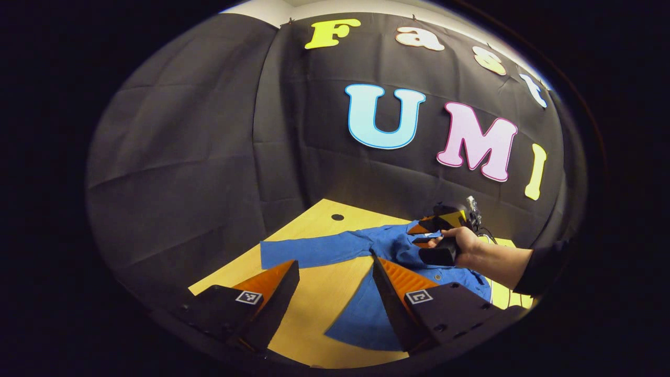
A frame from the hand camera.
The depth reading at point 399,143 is five hundred eighty-six millimetres.
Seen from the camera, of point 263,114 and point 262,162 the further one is point 262,162.
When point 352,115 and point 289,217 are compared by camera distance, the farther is point 289,217.
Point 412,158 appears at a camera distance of five hundred ninety-seven millimetres.
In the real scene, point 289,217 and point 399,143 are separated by seven hundred thirty-four millimetres, point to point.
